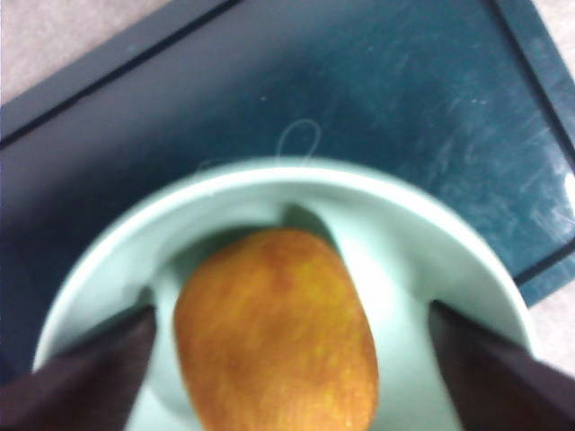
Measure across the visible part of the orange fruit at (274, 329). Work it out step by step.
True span ≈ 5.4 cm
Opposite edges: (174, 329), (368, 329)
Span in pixels = 368 - 174 = 194 px
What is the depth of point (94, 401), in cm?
9.1
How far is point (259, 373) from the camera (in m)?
0.100
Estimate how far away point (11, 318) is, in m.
0.148
